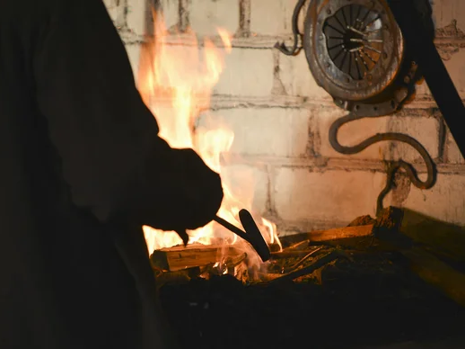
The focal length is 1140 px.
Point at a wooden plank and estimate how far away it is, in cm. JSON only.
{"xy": [334, 236], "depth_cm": 221.7}
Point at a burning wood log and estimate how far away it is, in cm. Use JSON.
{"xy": [194, 256], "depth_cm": 223.3}
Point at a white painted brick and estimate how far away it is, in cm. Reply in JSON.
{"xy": [374, 128], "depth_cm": 234.1}
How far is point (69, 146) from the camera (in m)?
1.45
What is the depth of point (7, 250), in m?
1.48
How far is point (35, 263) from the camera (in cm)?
147.8
